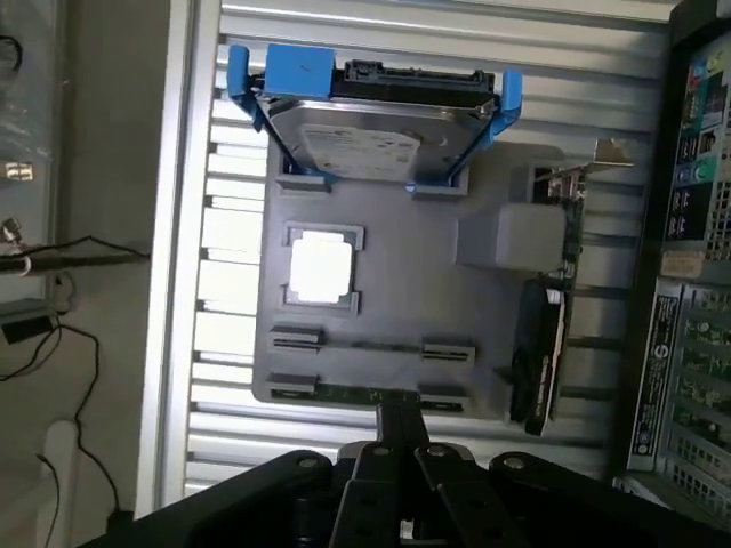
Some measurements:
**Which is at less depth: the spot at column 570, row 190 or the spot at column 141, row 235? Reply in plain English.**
From the camera's viewpoint, the closer of the spot at column 570, row 190 and the spot at column 141, row 235 is the spot at column 570, row 190.

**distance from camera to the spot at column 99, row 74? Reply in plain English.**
The spot at column 99, row 74 has a depth from the camera of 114.5cm.

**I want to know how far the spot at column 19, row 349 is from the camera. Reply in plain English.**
The depth of the spot at column 19, row 349 is 124.7cm.

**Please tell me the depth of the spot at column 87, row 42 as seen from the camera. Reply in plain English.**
In this image, the depth of the spot at column 87, row 42 is roughly 114.3cm.

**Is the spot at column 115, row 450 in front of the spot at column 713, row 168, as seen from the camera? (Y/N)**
N

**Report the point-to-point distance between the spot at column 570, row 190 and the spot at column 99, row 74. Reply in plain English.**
The 3D distance between the spot at column 570, row 190 and the spot at column 99, row 74 comes to 128.8cm.

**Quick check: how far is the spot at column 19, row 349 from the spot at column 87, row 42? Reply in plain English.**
Straight-line distance, the spot at column 19, row 349 to the spot at column 87, row 42: 85.3cm.

